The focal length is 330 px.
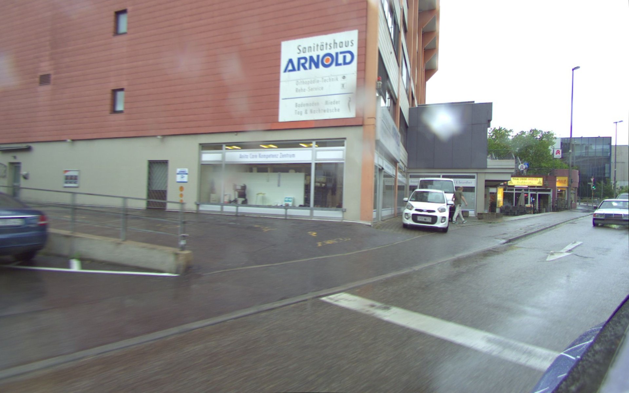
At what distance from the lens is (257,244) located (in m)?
7.85

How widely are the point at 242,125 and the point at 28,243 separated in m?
8.36

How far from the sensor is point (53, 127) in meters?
17.4

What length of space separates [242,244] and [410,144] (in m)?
20.0

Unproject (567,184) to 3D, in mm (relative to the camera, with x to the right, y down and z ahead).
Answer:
(25653, -826, 32470)

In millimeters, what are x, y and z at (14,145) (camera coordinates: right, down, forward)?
(-17060, -2633, 18781)

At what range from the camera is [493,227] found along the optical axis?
13185 mm

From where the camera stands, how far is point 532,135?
2577 inches

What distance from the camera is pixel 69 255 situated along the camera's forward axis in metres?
6.90

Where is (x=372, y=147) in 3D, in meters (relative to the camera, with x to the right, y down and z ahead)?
(2.16, -1.49, 11.22)

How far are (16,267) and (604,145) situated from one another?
102 meters

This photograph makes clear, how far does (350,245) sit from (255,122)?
6.73m

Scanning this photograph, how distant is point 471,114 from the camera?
23.4 meters

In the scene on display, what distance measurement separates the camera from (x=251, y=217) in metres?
12.4

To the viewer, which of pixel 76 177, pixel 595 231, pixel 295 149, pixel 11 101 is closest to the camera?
pixel 295 149

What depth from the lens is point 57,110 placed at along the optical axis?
681 inches

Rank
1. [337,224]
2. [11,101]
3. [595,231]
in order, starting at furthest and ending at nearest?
[11,101]
[595,231]
[337,224]

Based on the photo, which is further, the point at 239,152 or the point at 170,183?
the point at 170,183

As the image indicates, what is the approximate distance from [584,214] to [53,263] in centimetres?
2919

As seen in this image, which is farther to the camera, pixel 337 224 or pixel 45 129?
pixel 45 129

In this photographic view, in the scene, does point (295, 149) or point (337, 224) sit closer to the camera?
point (337, 224)

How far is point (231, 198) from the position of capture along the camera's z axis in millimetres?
14433

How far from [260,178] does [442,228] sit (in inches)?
296
